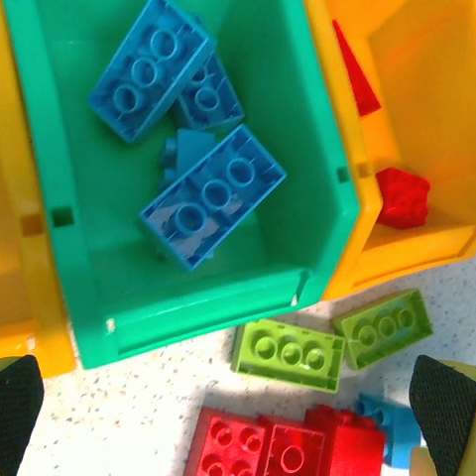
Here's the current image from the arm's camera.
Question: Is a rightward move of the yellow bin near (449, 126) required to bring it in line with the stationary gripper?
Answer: No.

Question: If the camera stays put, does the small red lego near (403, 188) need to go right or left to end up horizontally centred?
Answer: Left.

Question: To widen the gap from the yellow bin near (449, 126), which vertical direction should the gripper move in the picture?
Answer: Down.

